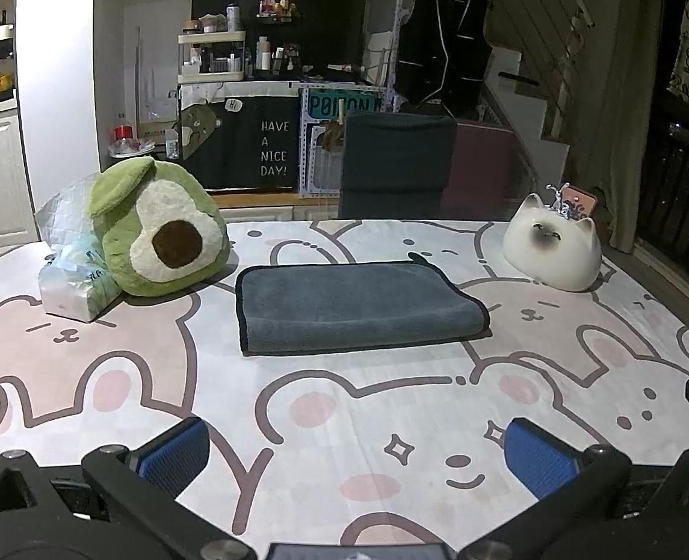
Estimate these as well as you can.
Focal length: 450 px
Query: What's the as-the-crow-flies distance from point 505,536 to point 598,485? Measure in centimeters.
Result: roughly 3 centimeters
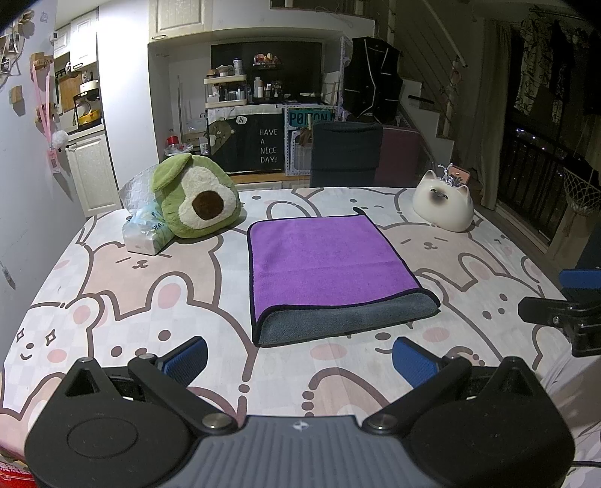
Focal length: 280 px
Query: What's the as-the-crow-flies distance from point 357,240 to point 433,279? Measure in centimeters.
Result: roughly 17 centimeters
